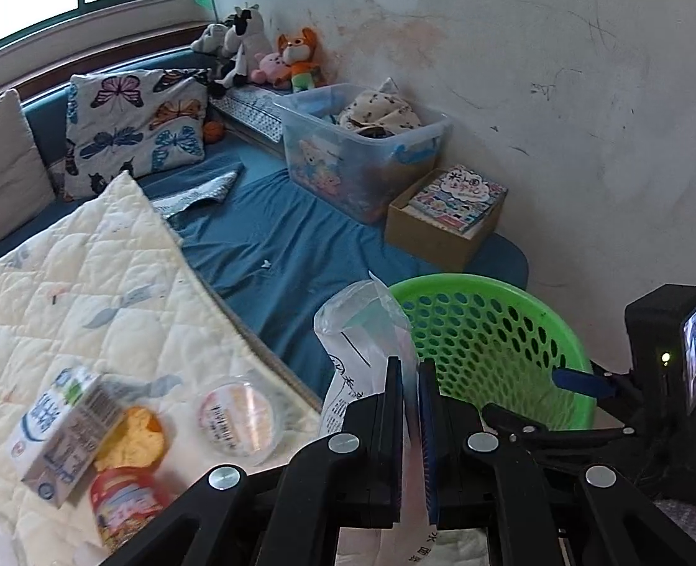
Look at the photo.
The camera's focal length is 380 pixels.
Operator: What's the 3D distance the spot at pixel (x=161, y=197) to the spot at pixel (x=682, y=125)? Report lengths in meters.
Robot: 1.373
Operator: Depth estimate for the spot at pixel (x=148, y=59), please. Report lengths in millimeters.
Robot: 1275
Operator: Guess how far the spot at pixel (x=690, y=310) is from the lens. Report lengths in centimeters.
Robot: 13.3
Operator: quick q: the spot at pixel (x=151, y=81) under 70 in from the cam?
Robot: yes
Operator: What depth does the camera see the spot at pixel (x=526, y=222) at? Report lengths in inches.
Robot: 36.0
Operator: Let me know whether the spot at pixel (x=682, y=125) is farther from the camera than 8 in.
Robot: yes
